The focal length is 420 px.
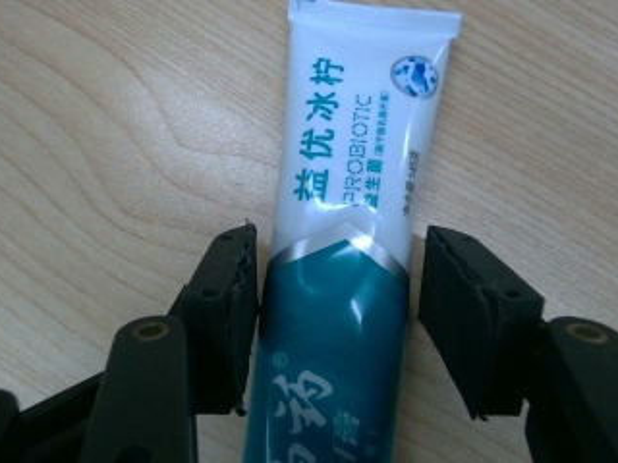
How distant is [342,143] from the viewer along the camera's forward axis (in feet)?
0.326

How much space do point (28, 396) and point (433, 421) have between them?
0.108 metres

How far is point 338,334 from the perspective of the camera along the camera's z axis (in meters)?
0.091

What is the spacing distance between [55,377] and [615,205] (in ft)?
0.517

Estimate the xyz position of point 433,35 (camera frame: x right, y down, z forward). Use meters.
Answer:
(0.032, -0.051, 0.109)

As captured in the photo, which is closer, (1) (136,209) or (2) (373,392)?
(2) (373,392)

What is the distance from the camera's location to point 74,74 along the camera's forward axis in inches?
4.76

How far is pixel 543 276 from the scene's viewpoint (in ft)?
0.366

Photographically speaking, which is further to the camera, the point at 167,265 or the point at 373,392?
the point at 167,265

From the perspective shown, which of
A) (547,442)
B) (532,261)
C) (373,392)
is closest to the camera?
(547,442)

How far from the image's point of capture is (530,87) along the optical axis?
0.117 m

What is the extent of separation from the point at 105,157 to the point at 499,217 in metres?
0.110

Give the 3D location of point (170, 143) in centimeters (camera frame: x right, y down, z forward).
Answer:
(-3.9, -2.5, 11.8)

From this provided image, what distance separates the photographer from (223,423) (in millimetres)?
109

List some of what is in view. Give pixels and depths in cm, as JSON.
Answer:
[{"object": "toothpaste tube", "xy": [350, 240], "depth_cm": 9.5}]

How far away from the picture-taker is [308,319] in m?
0.092

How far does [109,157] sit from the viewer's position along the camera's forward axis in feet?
0.387

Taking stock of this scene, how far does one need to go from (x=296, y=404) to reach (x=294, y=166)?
0.054 meters
